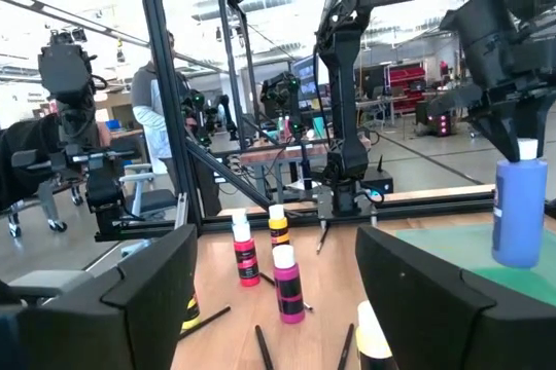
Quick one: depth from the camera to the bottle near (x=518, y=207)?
Around 40.8 cm.
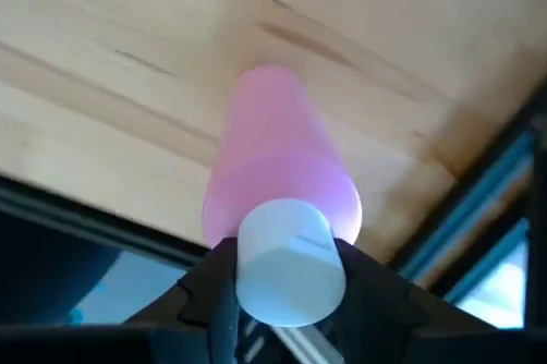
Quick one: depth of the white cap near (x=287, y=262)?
Around 8.1 cm.
